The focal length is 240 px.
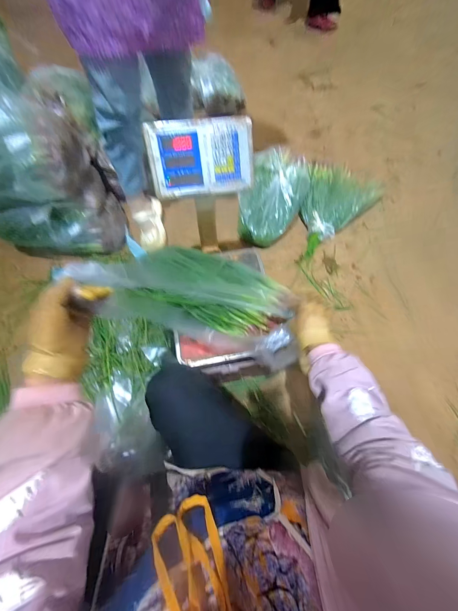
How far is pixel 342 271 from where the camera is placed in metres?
1.011

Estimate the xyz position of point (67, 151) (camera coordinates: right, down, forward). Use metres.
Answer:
(-0.525, -0.500, 0.778)

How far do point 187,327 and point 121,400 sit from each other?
0.352 m

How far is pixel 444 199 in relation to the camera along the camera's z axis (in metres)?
1.174

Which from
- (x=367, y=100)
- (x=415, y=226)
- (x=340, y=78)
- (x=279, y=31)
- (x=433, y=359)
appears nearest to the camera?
(x=433, y=359)

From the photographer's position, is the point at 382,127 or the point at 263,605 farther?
the point at 382,127

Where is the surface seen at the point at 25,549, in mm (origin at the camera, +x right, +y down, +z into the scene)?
(-179, 215, 211)

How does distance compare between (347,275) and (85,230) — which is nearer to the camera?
(85,230)

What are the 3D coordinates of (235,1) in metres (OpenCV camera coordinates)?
(0.047, -2.184, 1.717)

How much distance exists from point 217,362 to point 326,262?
68.0cm

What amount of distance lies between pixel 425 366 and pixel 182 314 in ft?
2.855

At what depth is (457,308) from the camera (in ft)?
3.231

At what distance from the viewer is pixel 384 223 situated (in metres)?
1.167

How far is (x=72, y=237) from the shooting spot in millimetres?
901

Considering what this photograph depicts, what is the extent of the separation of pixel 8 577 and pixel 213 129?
0.705 m

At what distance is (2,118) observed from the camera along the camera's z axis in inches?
28.06

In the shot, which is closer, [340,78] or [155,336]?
[155,336]

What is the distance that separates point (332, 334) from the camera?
921 mm

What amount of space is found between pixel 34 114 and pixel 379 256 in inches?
52.93

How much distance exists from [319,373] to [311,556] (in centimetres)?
25.2

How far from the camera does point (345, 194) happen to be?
104.0cm

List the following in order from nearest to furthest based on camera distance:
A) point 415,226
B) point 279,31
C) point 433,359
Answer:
point 433,359 < point 415,226 < point 279,31

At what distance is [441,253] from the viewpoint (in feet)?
3.625
